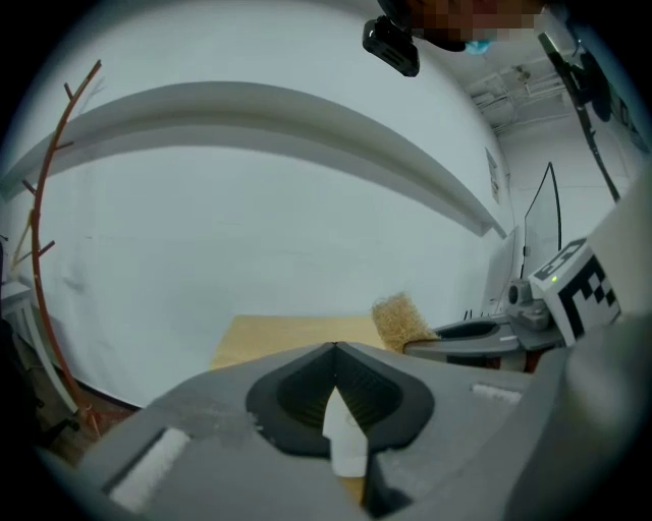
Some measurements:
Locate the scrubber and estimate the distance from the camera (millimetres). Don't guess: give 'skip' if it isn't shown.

column 399, row 319, 146 millimetres

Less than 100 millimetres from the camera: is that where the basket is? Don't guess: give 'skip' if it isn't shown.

skip

